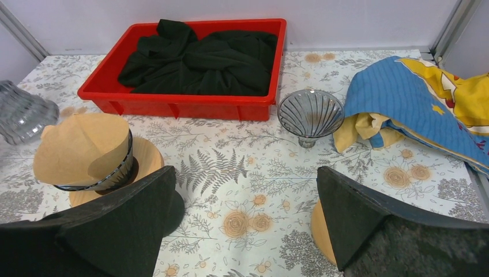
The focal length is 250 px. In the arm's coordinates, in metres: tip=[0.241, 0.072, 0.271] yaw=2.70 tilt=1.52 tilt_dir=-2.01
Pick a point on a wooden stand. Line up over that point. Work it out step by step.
Wooden stand: pixel (146, 154)
Where the gripper would land: (272, 263)
Error right in the picture ~ -0.150 m
Error up in the picture ~ 0.109 m
Picture right, in the arm's axes = (cos(yaw), sin(yaw)) = (cos(2.70), sin(2.70)) = (-0.904, 0.427)
Picture up, in the arm's axes = (-sin(yaw), cos(yaw)) = (-0.427, -0.904)
Move = error right * picture right + error up * picture up = -0.150 * (-0.904, 0.427) + 0.109 * (-0.427, -0.904) = (0.089, -0.163) m
Goal = tip + move = (0.241, 0.072) + (0.089, -0.163) = (0.330, -0.091) m
Distance to move = sqrt(0.089**2 + (-0.163)**2) = 0.186 m
Lined up before moving (within 0.02 m)? 0.186 >= 0.02, so no
